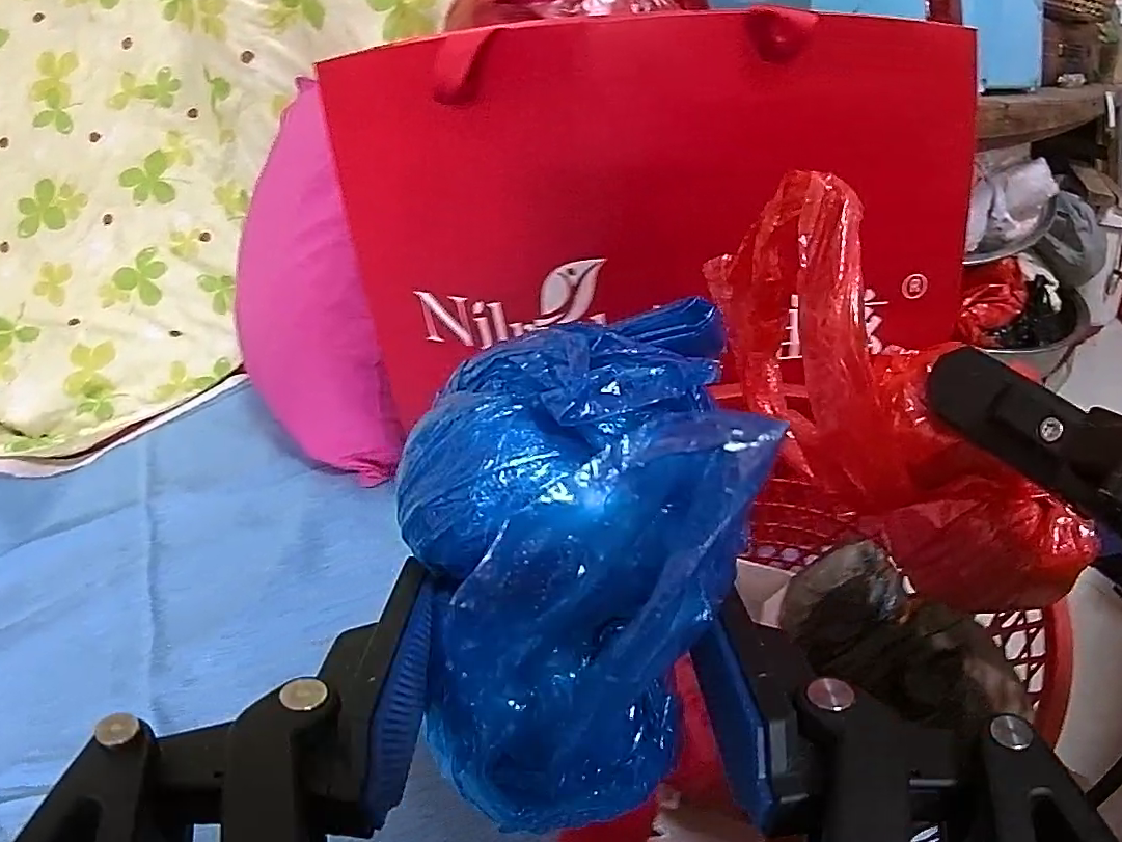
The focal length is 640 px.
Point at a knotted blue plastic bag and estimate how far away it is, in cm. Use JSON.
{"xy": [568, 516], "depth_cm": 9.3}
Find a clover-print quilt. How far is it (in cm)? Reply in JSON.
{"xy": [69, 114], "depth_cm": 72.0}
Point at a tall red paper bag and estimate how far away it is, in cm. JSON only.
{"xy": [651, 197], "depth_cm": 26.2}
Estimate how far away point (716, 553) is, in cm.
9.5
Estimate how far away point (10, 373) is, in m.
0.69
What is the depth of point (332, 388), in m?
0.51
